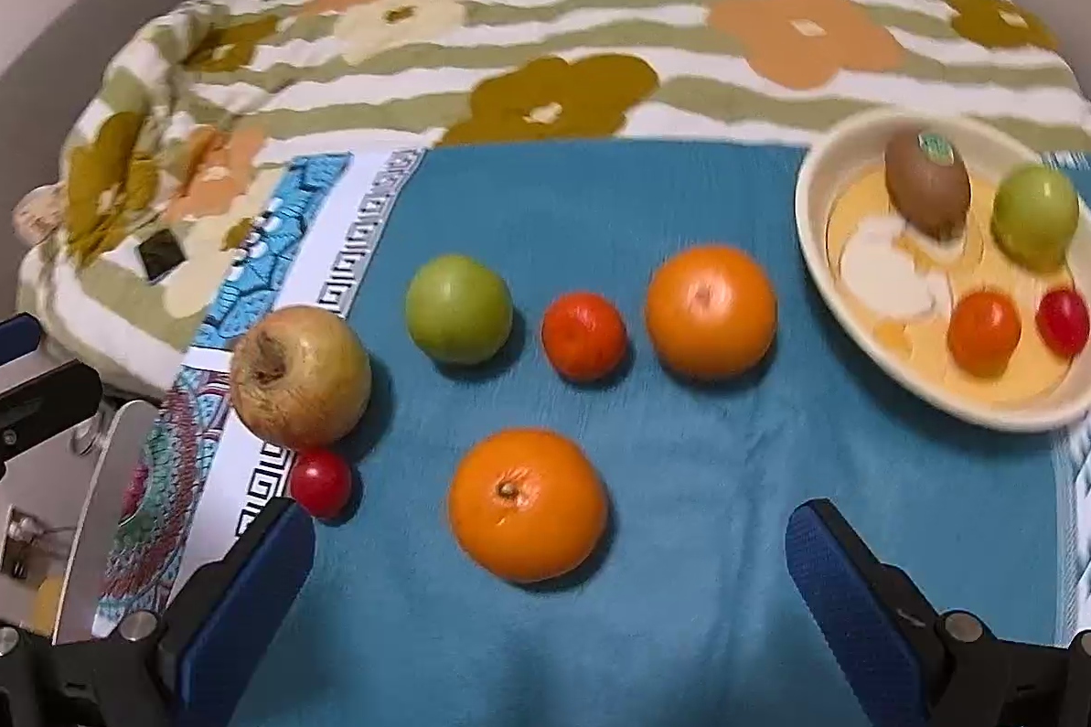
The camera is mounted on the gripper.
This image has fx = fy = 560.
**quick one: in the image, would the cream plate @ column 852, row 149 go down or up to get to the red tomato @ column 318, row 475?
A) down
B) up**
A

**Which direction, right or left, would a robot push the cream plate @ column 852, row 149 to get it to the red tomato @ column 318, row 475?
A) left
B) right**
A

**Based on the image, is the green fruit @ column 455, row 305 less than 21 mm across?
A) No
B) Yes**
A

**Taking the cream plate @ column 852, row 149 as the reference point, is the green fruit @ column 455, row 305 to the right or to the left in the picture?
A) right
B) left**
B

**Determine whether the cream plate @ column 852, row 149 is down or up from the green fruit @ column 455, row 305 in the image.
A) up
B) down**
A

